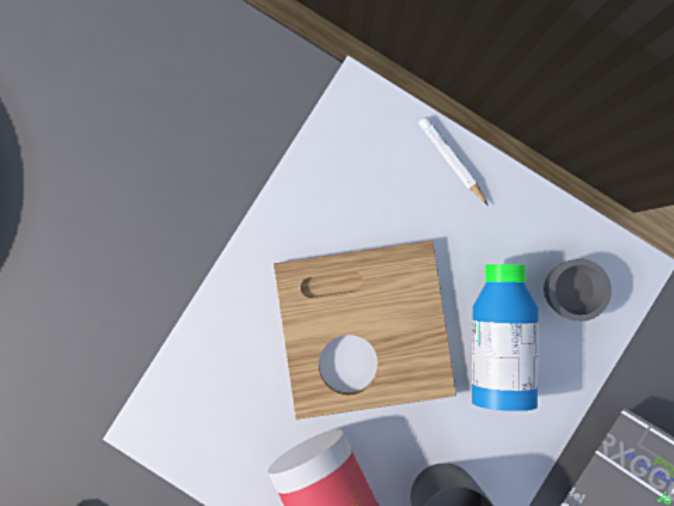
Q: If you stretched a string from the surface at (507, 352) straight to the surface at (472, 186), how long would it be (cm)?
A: 13.3 cm
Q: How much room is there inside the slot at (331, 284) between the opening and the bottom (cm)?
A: 0.6 cm
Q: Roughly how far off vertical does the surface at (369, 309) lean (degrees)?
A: 90°
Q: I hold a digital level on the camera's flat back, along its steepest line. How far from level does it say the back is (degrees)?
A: 2°
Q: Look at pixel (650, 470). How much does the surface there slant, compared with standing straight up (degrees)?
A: 56°
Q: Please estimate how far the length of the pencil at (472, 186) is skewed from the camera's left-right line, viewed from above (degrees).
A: 53°
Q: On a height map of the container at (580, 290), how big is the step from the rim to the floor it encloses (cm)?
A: 1.7 cm
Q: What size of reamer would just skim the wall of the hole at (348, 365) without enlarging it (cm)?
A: 4.7 cm
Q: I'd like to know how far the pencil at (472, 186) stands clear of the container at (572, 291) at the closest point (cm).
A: 7.1 cm
